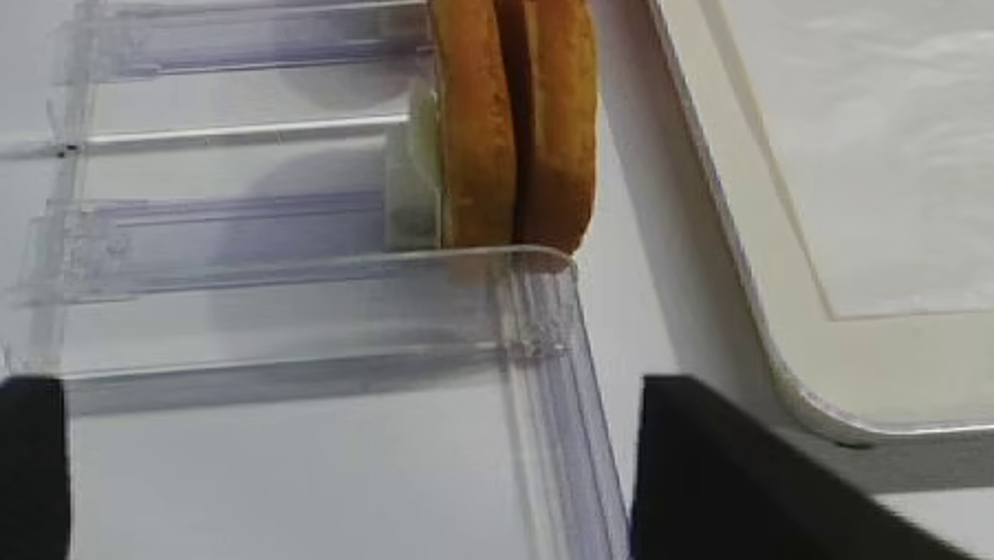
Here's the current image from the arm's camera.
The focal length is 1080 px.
The gap between the jaw tips and the all-brown domed bun at pixel (545, 14) is about 214 millimeters.
